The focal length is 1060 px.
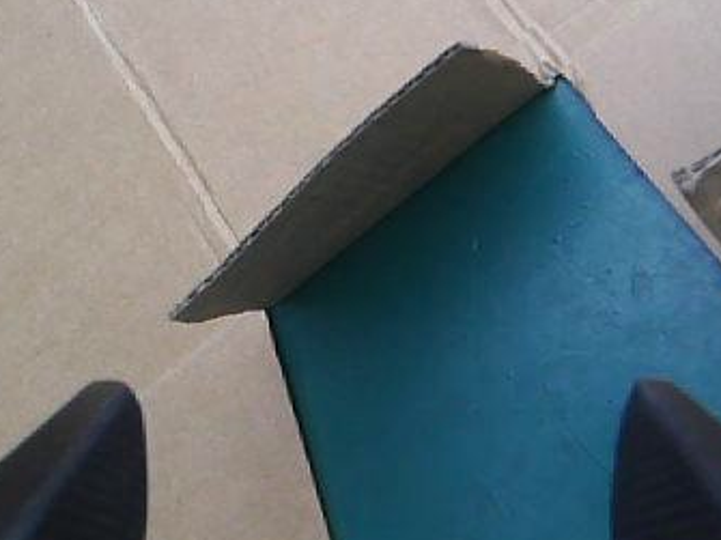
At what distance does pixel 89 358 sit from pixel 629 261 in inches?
6.16

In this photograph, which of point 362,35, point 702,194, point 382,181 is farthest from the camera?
point 362,35

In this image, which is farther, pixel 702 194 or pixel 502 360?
pixel 502 360

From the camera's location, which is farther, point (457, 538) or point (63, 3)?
point (63, 3)

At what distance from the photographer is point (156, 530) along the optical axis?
299 mm

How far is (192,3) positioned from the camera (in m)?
0.31

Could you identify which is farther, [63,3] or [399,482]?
[63,3]

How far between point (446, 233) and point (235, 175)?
65 millimetres

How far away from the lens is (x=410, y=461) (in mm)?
273

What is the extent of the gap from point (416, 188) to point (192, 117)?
75 millimetres

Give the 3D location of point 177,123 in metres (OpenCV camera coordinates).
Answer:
(-0.054, -0.043, 0.310)

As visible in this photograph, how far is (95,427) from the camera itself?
106mm

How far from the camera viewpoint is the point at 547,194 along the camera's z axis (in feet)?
0.87

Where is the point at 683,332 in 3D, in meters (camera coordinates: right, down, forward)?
(0.075, 0.014, 0.250)

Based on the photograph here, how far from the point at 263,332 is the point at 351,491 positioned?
48mm

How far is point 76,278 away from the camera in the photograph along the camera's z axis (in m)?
0.32

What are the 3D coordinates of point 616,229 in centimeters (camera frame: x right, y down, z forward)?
(6.2, -1.0, 25.8)

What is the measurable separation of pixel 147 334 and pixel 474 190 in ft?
0.34

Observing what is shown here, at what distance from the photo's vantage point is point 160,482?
30.0 centimetres

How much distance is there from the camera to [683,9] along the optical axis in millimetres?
257

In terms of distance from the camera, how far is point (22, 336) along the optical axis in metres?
0.32

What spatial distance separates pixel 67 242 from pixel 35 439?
224mm

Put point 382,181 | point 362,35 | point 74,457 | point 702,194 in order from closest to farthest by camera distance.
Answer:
point 74,457
point 702,194
point 382,181
point 362,35
